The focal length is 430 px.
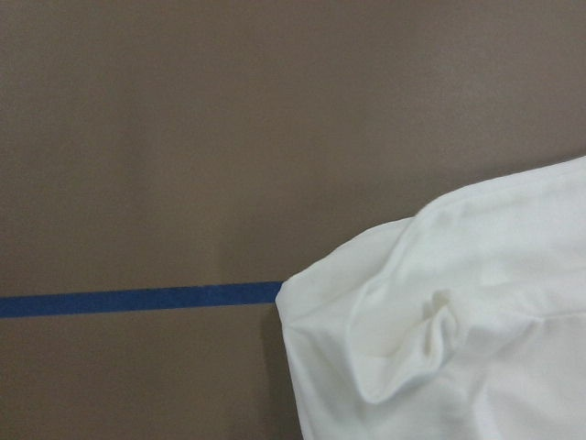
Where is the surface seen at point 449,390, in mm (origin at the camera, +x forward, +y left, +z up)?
(175, -64, -69)

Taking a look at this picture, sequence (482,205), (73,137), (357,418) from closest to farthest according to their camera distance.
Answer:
1. (357,418)
2. (482,205)
3. (73,137)

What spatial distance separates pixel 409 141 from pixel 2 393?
230 millimetres

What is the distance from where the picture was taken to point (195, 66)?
22.9 cm

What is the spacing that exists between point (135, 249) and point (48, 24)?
142mm

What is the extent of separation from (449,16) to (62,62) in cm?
21.3

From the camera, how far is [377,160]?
0.215 metres

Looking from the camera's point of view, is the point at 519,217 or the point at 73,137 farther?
the point at 73,137

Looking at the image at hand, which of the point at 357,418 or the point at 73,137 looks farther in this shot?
the point at 73,137

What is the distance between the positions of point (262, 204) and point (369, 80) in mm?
87

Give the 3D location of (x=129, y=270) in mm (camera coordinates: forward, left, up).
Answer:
(207, 80, -23)

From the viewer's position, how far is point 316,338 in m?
0.176

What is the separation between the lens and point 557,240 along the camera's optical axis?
194 millimetres

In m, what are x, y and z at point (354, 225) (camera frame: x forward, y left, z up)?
(0.208, -0.030, -0.002)

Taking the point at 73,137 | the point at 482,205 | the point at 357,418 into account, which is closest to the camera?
the point at 357,418

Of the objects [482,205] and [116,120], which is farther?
[116,120]

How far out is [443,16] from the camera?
0.232m

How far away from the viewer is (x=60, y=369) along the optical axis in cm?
19.8

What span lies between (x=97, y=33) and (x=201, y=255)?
0.140 meters

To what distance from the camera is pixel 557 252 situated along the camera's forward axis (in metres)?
0.193

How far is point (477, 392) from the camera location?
0.581ft

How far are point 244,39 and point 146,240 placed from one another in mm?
120

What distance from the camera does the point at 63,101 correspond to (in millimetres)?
228
